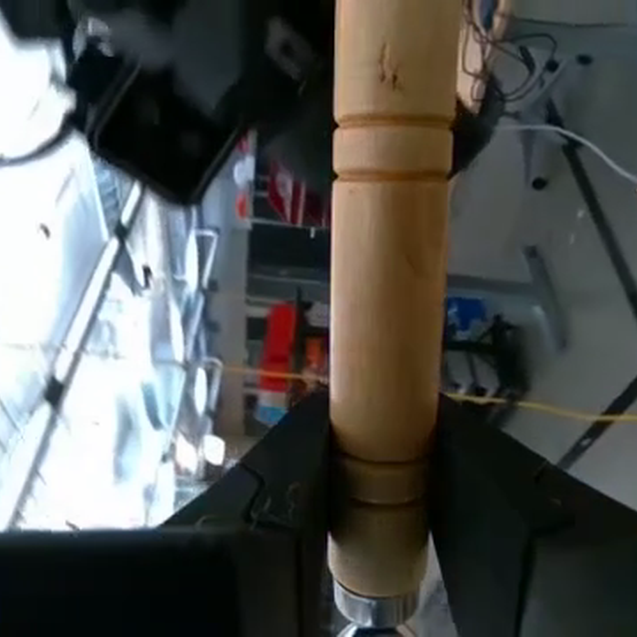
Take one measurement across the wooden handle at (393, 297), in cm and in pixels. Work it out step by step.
Actual size ≈ 1.5 cm
Edges: (333, 296), (443, 299)
Size in pixels = √((443 − 333)² + (299 − 296)²) = 110 px
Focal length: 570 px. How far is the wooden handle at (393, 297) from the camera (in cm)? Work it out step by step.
Depth = focal length × actual size ÷ size in pixels = 570 × 1.5 ÷ 110 = 7.8 cm
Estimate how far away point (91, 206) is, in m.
4.23
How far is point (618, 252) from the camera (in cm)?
230.6
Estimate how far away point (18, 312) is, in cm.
355.7
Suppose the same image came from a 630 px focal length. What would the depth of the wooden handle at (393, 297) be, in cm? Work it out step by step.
Depth = focal length × actual size ÷ size in pixels = 630 × 1.5 ÷ 110 = 8.6 cm
